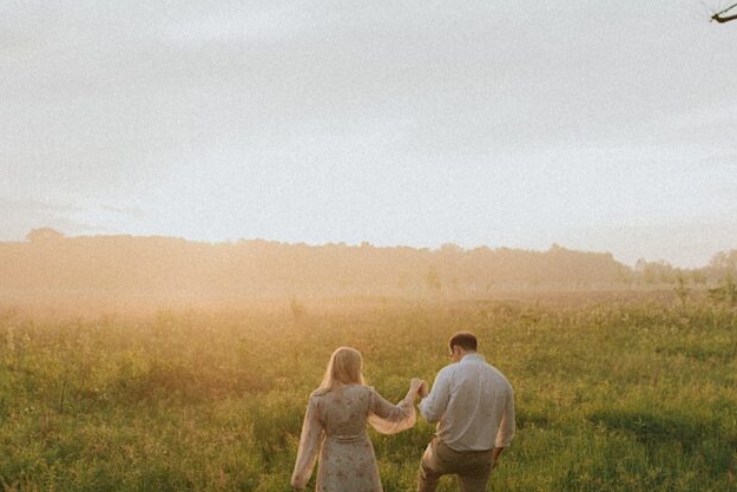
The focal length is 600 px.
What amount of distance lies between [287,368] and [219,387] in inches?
84.8

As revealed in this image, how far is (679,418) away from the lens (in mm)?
10777

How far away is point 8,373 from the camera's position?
1399 cm

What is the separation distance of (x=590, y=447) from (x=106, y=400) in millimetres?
9704

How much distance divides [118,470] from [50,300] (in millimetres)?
58480

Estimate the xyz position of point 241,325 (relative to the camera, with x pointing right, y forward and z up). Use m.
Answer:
(-5.31, 24.33, -3.30)

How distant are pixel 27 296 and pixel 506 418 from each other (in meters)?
82.9

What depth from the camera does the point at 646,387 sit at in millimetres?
13442

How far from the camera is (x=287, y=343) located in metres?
19.2

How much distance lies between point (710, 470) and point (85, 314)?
105ft

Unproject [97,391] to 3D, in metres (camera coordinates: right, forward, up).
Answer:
(-6.15, 13.02, -3.30)

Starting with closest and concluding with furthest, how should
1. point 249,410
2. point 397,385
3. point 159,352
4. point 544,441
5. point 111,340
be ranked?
point 544,441 → point 249,410 → point 397,385 → point 159,352 → point 111,340

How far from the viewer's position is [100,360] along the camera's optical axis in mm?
15075

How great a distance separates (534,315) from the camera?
2785 cm

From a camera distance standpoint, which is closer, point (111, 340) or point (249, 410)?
point (249, 410)

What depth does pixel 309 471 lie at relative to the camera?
5.71 m

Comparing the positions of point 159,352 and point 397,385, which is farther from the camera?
point 159,352

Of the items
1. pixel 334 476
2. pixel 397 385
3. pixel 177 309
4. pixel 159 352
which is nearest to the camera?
pixel 334 476

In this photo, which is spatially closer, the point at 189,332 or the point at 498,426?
the point at 498,426

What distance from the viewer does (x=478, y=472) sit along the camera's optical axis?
5.84 meters

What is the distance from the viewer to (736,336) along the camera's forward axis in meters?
21.2

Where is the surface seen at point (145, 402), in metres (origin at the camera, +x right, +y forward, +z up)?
(-4.91, 12.73, -3.47)

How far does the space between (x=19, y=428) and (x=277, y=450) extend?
16.3ft
